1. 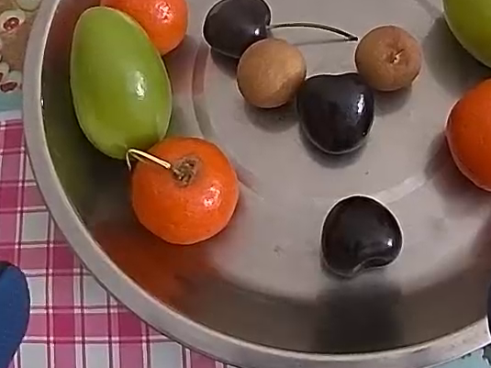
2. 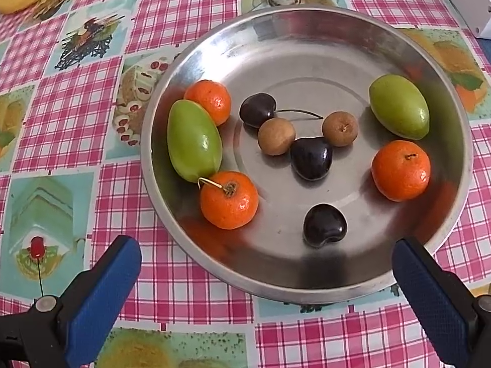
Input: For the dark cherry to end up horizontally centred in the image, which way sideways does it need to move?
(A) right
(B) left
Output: B
